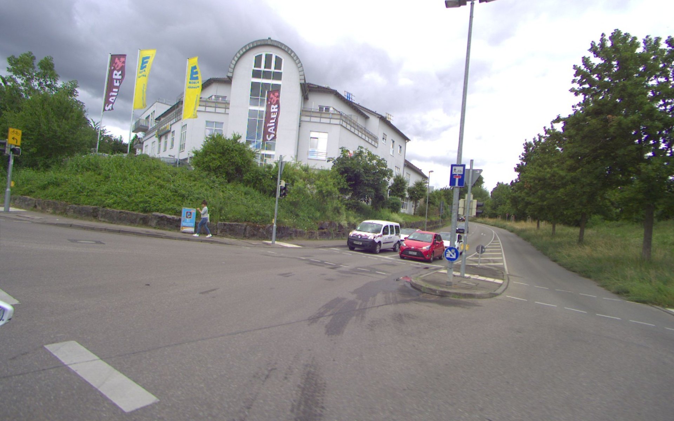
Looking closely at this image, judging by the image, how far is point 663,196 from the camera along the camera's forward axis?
1647 centimetres

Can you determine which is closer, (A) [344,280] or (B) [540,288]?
(A) [344,280]

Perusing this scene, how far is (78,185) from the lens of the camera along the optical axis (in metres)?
16.4

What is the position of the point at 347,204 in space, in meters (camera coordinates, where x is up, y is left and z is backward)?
(1.35, -0.81, -30.97)

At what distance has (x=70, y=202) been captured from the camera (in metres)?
16.0

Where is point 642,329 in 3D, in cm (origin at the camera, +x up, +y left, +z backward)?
(-244, -706, -804)

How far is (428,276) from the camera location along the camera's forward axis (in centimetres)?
1210

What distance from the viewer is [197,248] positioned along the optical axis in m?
12.3

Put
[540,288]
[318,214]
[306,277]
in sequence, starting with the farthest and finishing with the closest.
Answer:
[318,214], [540,288], [306,277]

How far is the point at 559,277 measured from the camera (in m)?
17.2

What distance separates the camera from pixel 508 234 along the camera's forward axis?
2119 inches

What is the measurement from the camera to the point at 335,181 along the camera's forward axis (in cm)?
2819

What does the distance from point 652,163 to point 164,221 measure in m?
23.3

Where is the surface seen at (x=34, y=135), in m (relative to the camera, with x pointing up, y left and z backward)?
(4.32, 16.09, -18.33)

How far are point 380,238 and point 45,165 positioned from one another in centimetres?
1863

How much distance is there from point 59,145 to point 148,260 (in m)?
15.6

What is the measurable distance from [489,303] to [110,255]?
935 centimetres

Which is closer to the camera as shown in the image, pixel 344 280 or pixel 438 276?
pixel 344 280

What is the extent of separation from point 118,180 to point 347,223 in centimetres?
1449

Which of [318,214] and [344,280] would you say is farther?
[318,214]

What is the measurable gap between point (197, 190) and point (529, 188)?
1112 inches

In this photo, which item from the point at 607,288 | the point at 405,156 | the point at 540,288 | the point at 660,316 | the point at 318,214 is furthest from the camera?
the point at 405,156

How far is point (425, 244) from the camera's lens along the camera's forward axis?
1761cm
